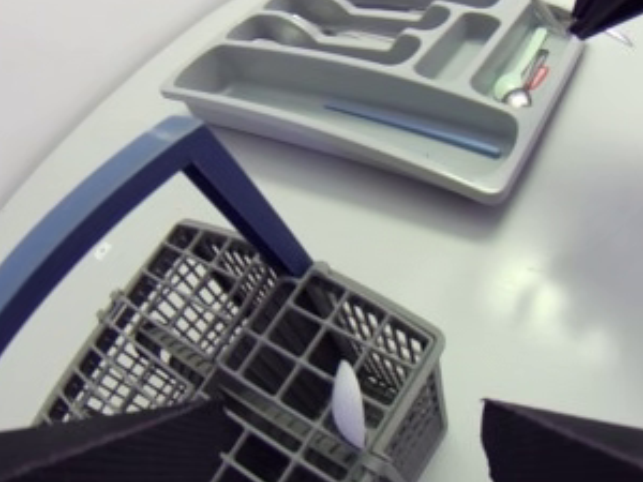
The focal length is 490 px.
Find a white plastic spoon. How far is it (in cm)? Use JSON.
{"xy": [348, 395], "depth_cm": 14.3}
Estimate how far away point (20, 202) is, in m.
0.51
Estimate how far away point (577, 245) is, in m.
0.31
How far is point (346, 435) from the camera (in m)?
0.15
